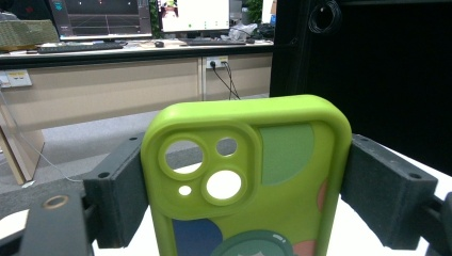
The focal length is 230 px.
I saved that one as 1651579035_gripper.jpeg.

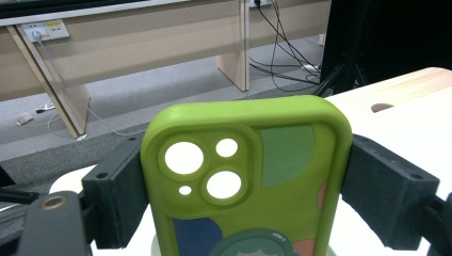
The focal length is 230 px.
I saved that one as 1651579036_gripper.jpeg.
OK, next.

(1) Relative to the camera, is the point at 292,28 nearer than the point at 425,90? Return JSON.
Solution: {"answer": false}
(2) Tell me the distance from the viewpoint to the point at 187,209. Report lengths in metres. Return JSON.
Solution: {"answer_m": 0.081}
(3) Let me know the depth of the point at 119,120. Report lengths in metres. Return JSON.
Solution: {"answer_m": 1.629}
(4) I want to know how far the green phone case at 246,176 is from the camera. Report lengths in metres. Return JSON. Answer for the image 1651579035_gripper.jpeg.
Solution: {"answer_m": 0.083}
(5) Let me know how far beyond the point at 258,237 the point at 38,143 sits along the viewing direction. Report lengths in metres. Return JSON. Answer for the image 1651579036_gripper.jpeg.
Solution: {"answer_m": 1.396}
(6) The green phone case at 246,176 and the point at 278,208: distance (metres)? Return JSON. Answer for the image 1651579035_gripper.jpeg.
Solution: {"answer_m": 0.021}
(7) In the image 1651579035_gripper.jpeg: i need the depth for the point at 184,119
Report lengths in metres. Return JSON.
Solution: {"answer_m": 0.074}
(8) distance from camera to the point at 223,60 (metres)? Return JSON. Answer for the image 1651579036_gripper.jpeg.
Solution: {"answer_m": 2.002}
